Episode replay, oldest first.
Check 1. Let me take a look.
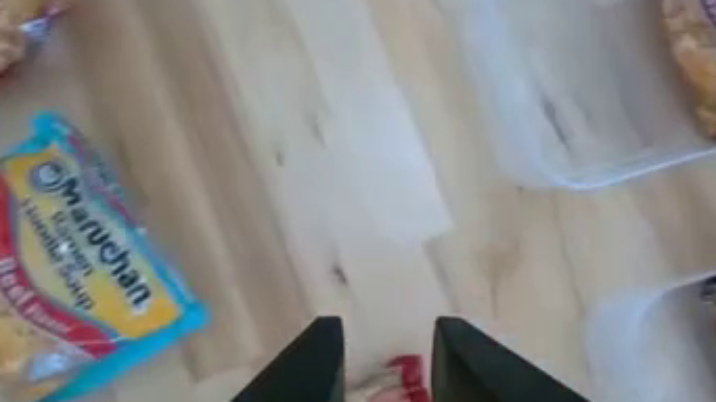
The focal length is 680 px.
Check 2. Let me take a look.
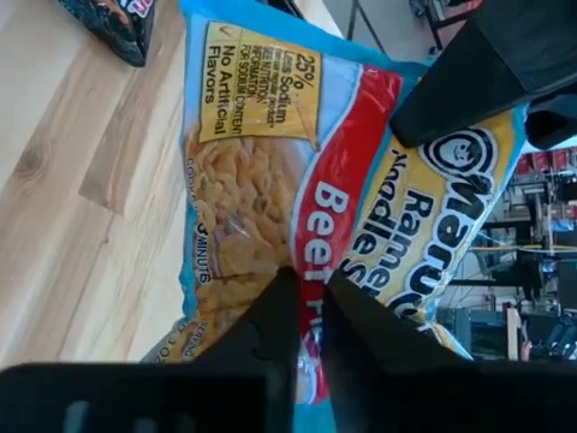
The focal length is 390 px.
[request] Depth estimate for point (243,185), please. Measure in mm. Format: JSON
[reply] {"result_mm": 106}
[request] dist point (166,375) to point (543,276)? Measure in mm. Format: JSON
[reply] {"result_mm": 2844}
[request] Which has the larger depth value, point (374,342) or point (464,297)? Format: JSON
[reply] {"result": "point (464,297)"}
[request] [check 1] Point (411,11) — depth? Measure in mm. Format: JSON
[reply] {"result_mm": 414}
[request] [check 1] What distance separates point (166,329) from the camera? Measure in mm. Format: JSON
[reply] {"result_mm": 358}
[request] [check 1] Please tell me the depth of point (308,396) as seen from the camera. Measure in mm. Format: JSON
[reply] {"result_mm": 76}
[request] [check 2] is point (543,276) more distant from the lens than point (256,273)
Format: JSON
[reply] {"result": true}
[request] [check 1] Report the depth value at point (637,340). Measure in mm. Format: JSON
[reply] {"result_mm": 403}
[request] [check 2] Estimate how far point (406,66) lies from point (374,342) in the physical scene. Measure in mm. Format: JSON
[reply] {"result_mm": 94}
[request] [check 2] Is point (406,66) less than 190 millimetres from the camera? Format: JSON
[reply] {"result": true}
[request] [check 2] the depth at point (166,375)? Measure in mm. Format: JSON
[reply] {"result_mm": 33}
